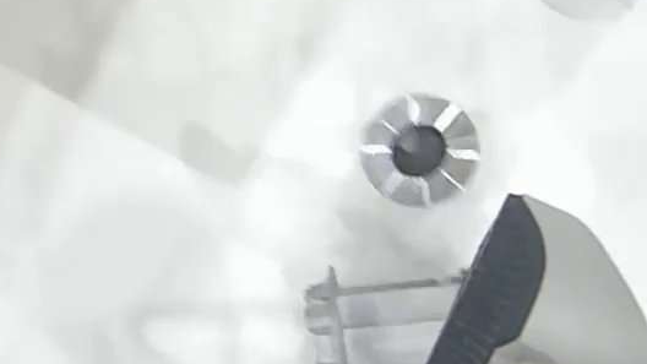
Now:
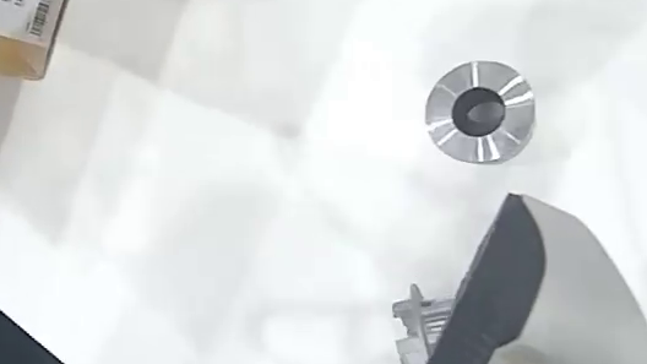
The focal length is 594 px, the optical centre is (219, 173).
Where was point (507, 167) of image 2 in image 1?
[440, 209]
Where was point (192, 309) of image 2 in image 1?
[92, 337]
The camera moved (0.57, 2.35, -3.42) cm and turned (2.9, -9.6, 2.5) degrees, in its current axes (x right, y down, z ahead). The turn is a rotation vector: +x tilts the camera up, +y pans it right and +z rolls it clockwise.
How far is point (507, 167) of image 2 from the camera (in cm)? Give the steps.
Same point in image 1: (440, 209)
Lens distortion: small
Corrected for the turn = (440, 209) rotated by (-2.9, 9.6, -2.5) degrees = (566, 231)
Disparity in y = 231 - 167 = 64 px
Pixels from centre = 231 - 173 = 58 px
Depth = (focal length × move down - pixels from centre × move ahead) / disparity = (594 × 2.35 - 58 × (-3.42)) / 64 = (1395.9 - (-198.36)) / 64 = 1594.26 / 64 = 24.9 cm
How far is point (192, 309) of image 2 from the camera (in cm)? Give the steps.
Same point in image 1: (92, 337)
Lens distortion: small
Corrected for the turn = (92, 337) rotated by (-2.9, 9.6, -2.5) degrees = (200, 369)
Disparity in y = 369 - 309 = 60 px
Pixels from centre = 369 - 173 = 196 px
Depth = (focal length × move down - pixels from centre × move ahead) / disparity = (594 × 2.35 - 196 × (-3.42)) / 60 = (1395.9 - (-670.32)) / 60 = 2066.22 / 60 = 34.4 cm
